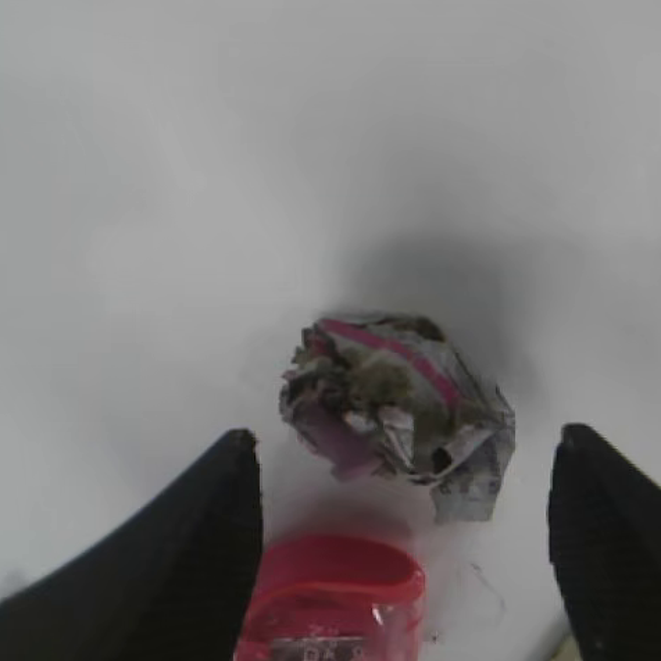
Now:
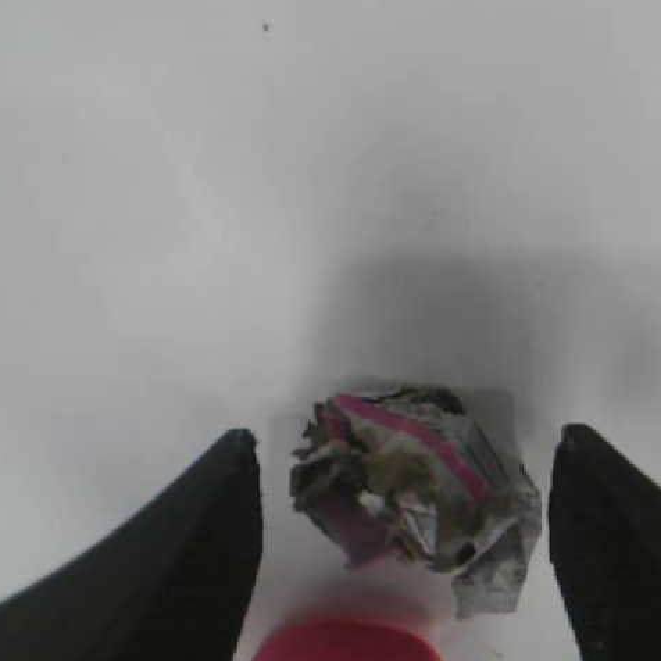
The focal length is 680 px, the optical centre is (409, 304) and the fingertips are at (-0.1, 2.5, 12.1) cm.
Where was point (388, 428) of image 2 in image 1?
[370, 347]
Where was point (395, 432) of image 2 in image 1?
[376, 350]
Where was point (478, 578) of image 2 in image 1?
[455, 488]
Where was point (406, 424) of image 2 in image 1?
[387, 344]
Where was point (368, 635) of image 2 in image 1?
[355, 544]
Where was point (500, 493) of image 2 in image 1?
[474, 404]
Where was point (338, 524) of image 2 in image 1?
[324, 436]
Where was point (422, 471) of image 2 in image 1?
[400, 381]
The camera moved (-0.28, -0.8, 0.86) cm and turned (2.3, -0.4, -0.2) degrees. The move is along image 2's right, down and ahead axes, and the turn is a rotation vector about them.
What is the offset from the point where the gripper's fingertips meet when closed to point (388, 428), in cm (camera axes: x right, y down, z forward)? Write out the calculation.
Match in image 1: (370, 347)
Lens distortion: small
Without the rotation = (370, 347) rotated by (-2.3, 0.4, 0.2) degrees = (374, 374)
Parallax in y = 374 − 428 = -54 px
Pixels from centre = 374 − 304 = 70 px
Depth = (focal length × move down − pixels from centre × move ahead) ÷ parallax = (680 × (-0.8) − 70 × 0.86) ÷ (-54) = (-544 − 60.2) ÷ (-54) = -604.2 ÷ (-54) = 11.2 cm
Right of the camera = (x − centre x) × depth ÷ focal length = (388 − 409) × 11.2 ÷ 680 = -0.3 cm
Down from the camera = (y − centre y) × depth ÷ focal length = (428 − 304) × 11.2 ÷ 680 = 2.0 cm
From the fingertips = (right, down, depth) − fingertips = (-0.3, 2.0, 11.2) − (-0.1, 2.5, 12.1) = (-0.2, -0.5, -0.9) cm
If I closed now, would that point be between the fingertips? yes
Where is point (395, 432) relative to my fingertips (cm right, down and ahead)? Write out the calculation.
Match in image 1: (376, 350)
Lens distortion: small
Without the rotation = (376, 350) rotated by (-2.3, 0.4, 0.2) degrees = (380, 377)
Parallax in y = 377 − 432 = -55 px
Pixels from centre = 377 − 304 = 73 px
Depth = (focal length × move down − pixels from centre × move ahead) ÷ parallax = (680 × (-0.8) − 73 × 0.86) ÷ (-55) = (-544 − 62.78) ÷ (-55) = -606.78 ÷ (-55) = 11.0 cm
Right of the camera = (x − centre x) × depth ÷ focal length = (395 − 409) × 11.0 ÷ 680 = -0.2 cm
Down from the camera = (y − centre y) × depth ÷ focal length = (432 − 304) × 11.0 ÷ 680 = 2.1 cm
From the fingertips = (right, down, depth) − fingertips = (-0.2, 2.1, 11.0) − (-0.1, 2.5, 12.1) = (-0.1, -0.4, -1.1) cm
If I closed now, would that point be between the fingertips? yes
